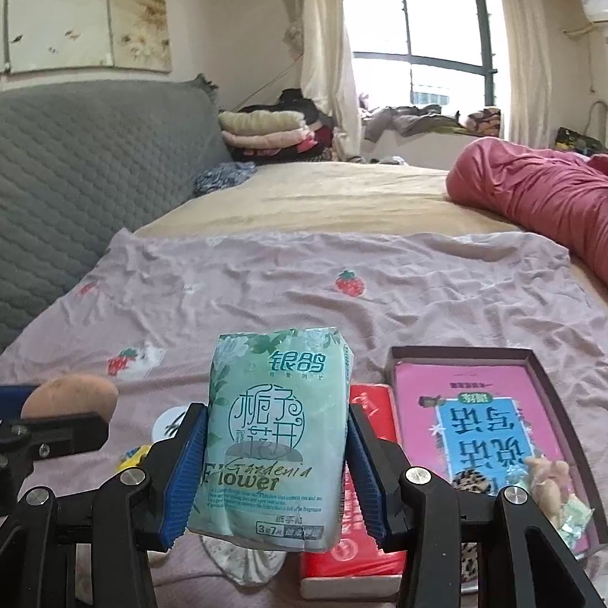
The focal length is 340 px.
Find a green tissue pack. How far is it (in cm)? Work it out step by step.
Position in the image: (279, 436)
Opposite edges: (207, 432), (345, 442)
Size in pixels = √((345 - 207)² + (442 - 432)²) = 138 px
Actual size ≈ 4.4 cm
Distance = focal length · actual size / size in pixels = 340 · 4.4 / 138 = 10.8 cm
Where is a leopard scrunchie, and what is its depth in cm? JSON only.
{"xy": [473, 482], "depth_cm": 24.2}
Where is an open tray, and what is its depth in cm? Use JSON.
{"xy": [535, 365], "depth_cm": 36.3}
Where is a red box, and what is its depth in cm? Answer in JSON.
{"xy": [356, 543], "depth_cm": 17.9}
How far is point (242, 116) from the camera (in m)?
1.736
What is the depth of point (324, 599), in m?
0.200
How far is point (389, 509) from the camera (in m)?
0.069
